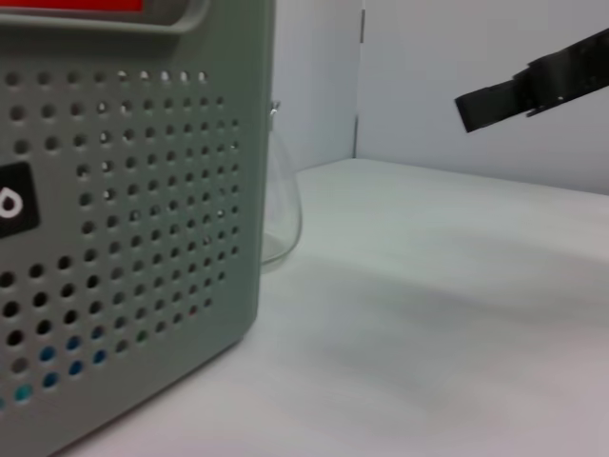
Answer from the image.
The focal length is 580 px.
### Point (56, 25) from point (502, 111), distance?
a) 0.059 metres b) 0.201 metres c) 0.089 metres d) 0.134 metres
b) 0.201 metres

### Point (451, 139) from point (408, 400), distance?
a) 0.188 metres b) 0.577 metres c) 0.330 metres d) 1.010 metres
b) 0.577 metres

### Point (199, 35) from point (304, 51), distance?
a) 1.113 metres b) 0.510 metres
b) 0.510 metres

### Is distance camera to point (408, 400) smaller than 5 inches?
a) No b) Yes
a) No

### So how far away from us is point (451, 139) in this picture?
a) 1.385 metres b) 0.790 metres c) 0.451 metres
b) 0.790 metres

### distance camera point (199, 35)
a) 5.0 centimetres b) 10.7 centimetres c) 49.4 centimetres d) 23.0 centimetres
d) 23.0 centimetres

